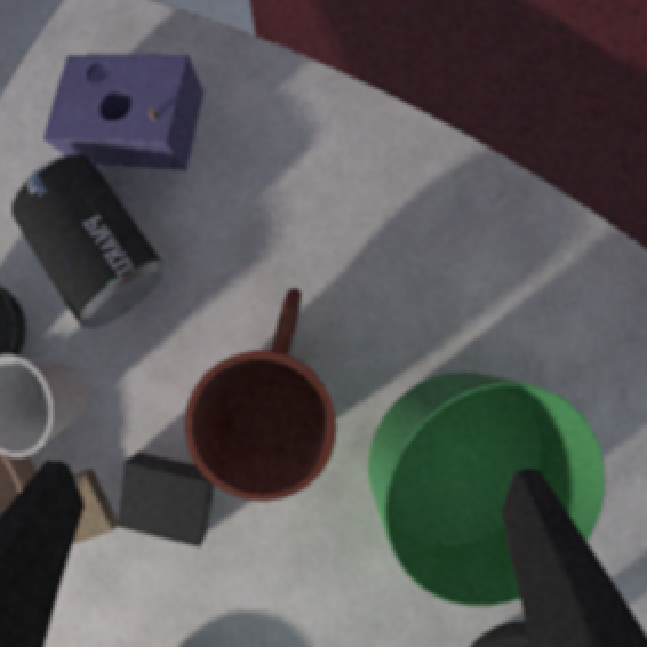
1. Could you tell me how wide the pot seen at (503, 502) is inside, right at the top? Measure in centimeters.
14.5 cm
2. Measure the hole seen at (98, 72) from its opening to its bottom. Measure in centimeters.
0.5 cm
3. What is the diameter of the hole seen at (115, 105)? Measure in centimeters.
2.5 cm
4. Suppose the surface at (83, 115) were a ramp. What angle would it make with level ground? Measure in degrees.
0 deg
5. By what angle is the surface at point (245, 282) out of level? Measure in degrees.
0 deg
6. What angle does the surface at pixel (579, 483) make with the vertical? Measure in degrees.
1 deg
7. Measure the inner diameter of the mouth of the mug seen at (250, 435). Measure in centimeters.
7.9 cm
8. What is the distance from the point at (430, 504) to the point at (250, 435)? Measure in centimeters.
15.1 cm
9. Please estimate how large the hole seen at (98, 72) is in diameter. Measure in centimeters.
1.9 cm
